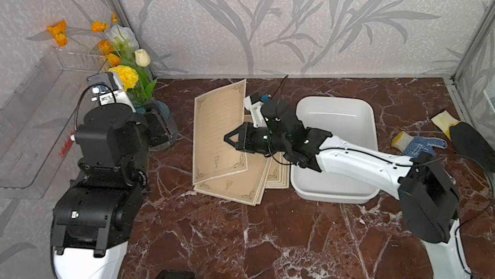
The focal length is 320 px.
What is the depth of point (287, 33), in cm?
113.3
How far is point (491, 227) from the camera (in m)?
0.876
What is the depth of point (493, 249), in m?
0.840
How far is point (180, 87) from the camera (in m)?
1.210
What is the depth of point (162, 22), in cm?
108.3
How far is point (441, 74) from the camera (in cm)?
125.7
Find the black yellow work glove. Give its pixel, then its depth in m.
(478, 154), 1.006 m
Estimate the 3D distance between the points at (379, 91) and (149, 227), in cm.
87.4
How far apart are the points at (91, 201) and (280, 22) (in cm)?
83.2
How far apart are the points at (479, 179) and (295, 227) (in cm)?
57.3
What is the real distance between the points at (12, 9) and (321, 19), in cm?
80.8
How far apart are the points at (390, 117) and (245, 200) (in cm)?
56.3
